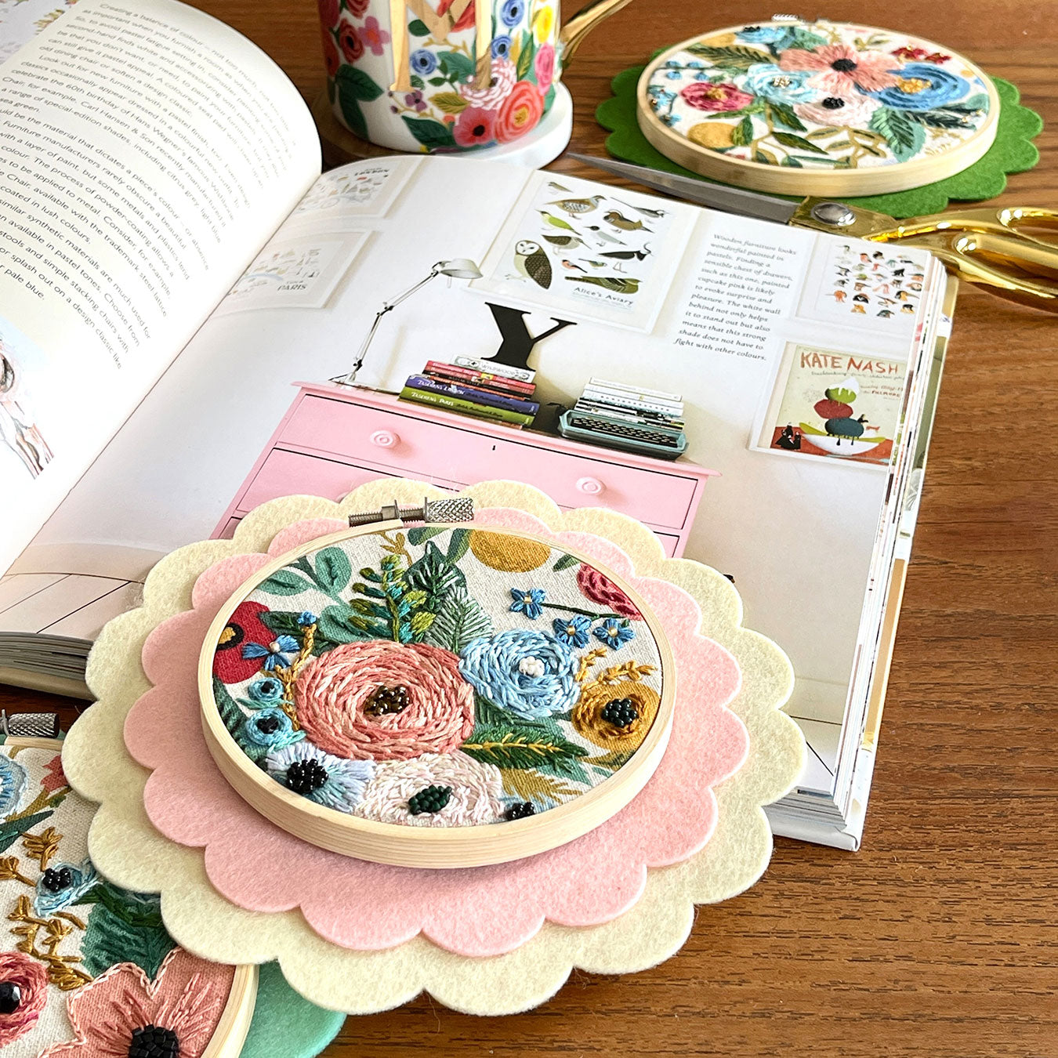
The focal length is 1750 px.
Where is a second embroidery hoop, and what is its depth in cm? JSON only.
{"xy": [435, 838], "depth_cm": 36.5}
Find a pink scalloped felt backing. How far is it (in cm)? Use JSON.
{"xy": [408, 890], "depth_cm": 37.2}
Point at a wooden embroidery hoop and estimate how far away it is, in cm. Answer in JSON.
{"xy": [431, 838], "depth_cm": 36.5}
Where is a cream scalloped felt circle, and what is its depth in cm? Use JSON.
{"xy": [423, 957], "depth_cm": 36.4}
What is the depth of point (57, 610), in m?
0.440
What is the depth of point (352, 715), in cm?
39.2
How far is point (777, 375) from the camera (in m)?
0.526
